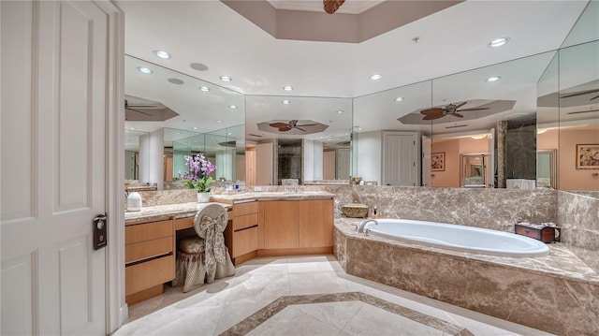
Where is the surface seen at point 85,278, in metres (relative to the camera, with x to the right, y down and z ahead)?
(-1.43, 0.74, 1.49)

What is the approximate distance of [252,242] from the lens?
3076 mm

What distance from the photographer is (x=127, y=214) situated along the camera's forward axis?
2.03 metres

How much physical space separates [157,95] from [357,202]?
325 centimetres

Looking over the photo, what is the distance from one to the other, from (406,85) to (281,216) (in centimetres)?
271

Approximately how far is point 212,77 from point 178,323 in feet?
9.09

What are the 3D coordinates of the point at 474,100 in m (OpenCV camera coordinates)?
(2.34, -0.90, 2.96)

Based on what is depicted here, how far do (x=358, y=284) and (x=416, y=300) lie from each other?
0.56 metres

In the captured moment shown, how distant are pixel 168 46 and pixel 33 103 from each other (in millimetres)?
1360

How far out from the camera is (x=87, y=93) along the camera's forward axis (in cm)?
150

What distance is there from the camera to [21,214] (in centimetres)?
116

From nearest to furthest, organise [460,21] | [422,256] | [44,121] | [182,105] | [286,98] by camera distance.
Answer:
1. [44,121]
2. [460,21]
3. [422,256]
4. [182,105]
5. [286,98]

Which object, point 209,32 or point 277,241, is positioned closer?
point 209,32

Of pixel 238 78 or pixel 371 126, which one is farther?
pixel 371 126

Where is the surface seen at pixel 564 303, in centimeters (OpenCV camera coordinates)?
(197, 101, 165)

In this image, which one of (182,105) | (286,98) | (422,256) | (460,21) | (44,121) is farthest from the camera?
(286,98)

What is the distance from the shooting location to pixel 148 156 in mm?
2602

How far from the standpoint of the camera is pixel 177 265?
94.2 inches

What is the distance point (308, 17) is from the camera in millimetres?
2135

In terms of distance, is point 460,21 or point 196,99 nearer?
point 460,21

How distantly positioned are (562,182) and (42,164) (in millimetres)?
4274

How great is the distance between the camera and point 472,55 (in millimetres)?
2457

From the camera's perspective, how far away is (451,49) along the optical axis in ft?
7.59
